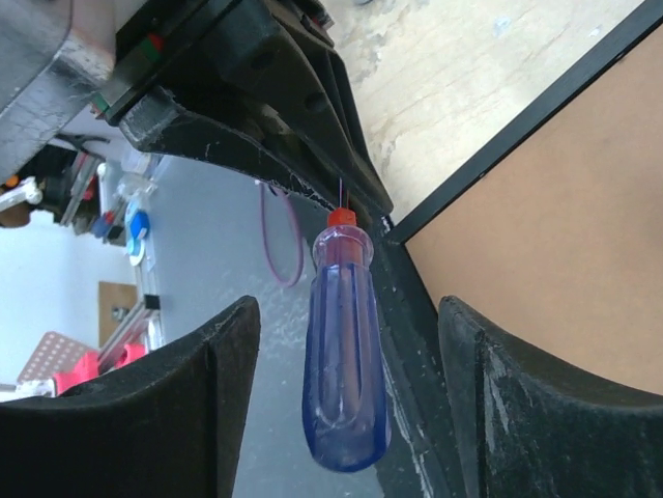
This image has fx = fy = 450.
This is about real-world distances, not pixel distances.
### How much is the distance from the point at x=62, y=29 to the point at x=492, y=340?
10.4cm

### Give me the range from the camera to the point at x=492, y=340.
Around 9.8cm.

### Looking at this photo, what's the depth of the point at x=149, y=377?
Close to 8.1cm.

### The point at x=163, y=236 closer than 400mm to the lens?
no

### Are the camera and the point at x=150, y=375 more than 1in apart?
yes

